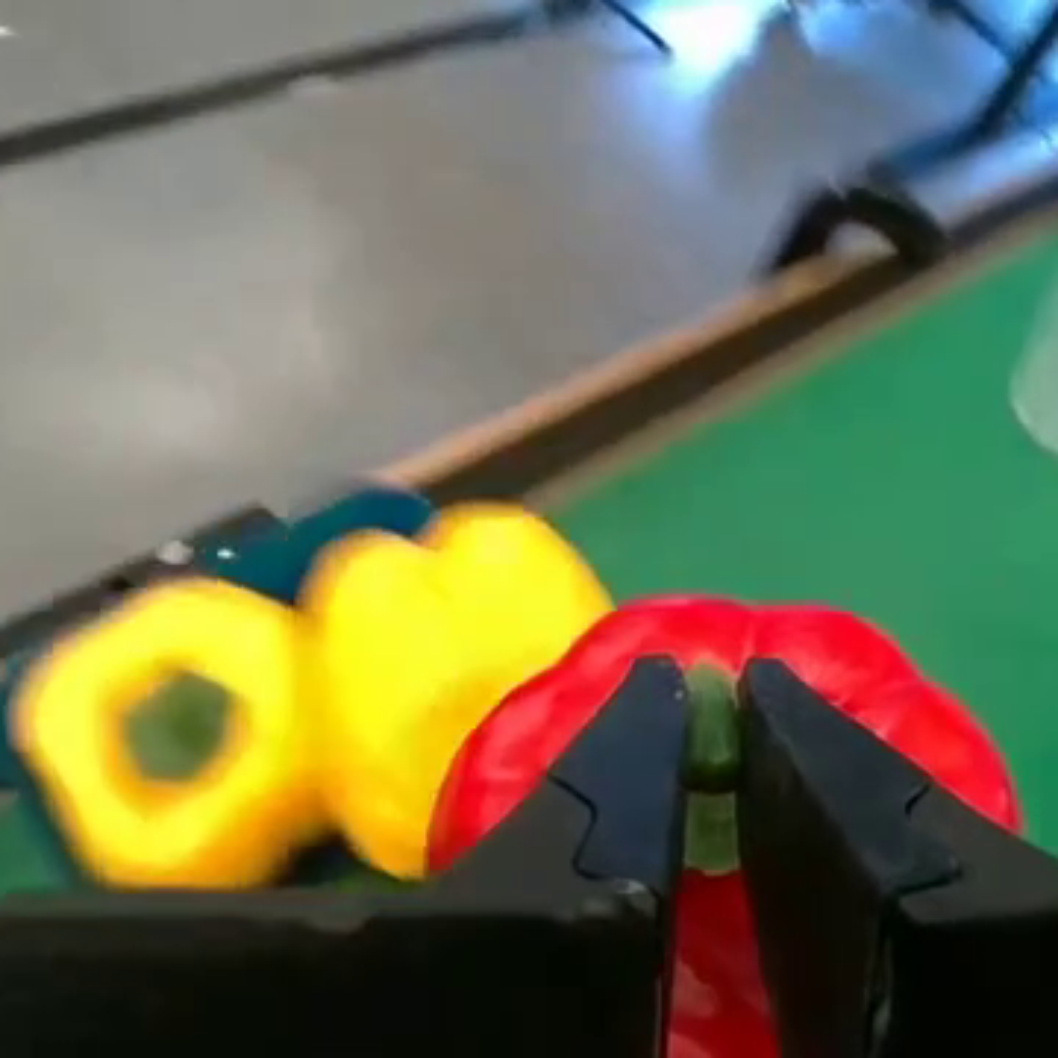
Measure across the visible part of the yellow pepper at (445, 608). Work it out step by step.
Actual span ≈ 7.0 cm
Edges: (330, 774), (515, 509)
Span in pixels = √((515 − 330)² + (774 − 509)²) = 323 px
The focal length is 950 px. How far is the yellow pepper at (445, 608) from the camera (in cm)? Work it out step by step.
Distance from the camera = focal length × actual span / span in pixels = 950 × 7.0 / 323 = 20.6 cm
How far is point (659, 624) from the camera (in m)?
0.127
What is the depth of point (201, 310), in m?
1.358
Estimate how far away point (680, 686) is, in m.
0.096
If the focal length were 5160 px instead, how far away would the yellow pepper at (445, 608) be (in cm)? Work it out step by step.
Distance from the camera = focal length × actual span / span in pixels = 5160 × 7.0 / 323 = 111.8 cm
